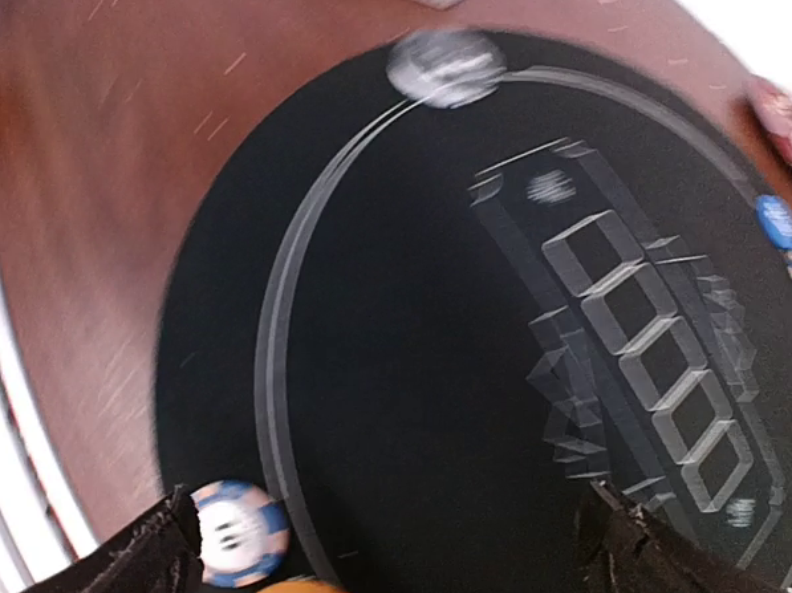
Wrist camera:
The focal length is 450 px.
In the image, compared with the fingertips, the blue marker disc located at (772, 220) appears higher.
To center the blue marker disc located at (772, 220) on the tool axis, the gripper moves 307 millimeters right and 25 millimeters up.
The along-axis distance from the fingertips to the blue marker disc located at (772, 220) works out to 201 millimeters.
